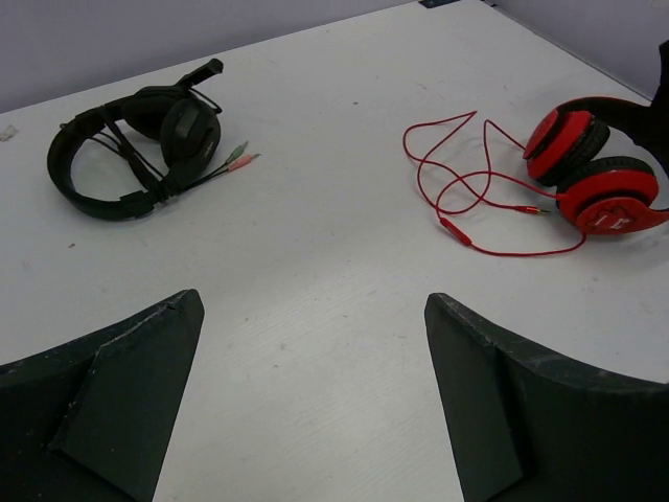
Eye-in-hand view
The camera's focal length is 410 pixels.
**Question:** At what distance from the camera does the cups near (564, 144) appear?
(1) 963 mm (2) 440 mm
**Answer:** (2)

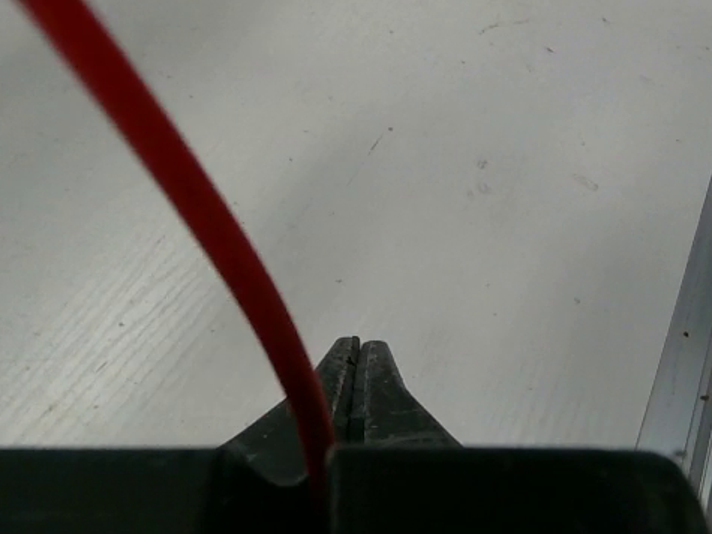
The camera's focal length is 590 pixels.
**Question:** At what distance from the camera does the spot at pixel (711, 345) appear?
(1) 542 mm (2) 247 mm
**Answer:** (2)

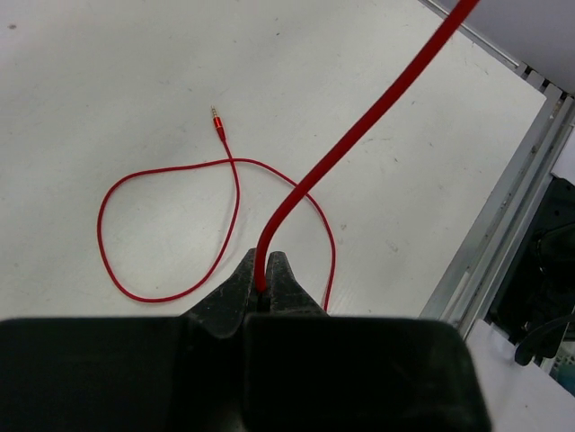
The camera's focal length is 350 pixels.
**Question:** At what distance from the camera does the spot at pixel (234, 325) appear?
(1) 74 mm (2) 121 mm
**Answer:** (1)

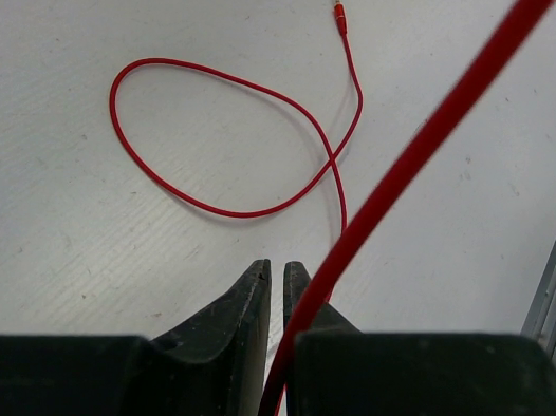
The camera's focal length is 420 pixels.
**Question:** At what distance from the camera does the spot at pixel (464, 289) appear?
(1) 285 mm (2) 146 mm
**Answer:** (1)

